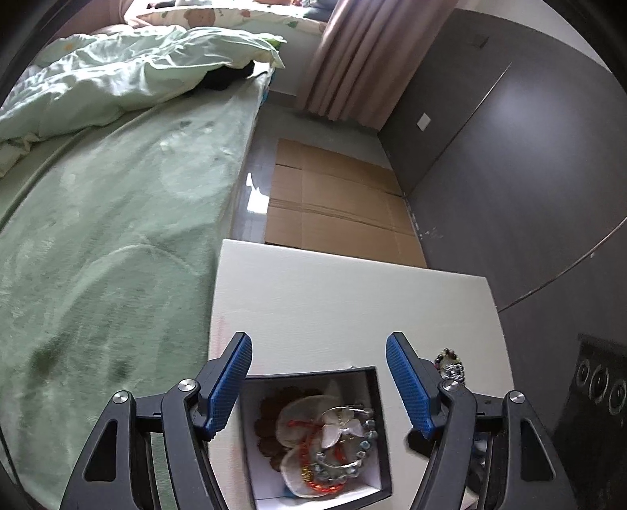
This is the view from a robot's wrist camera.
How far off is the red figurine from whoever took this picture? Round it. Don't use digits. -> not visible
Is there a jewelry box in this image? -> yes
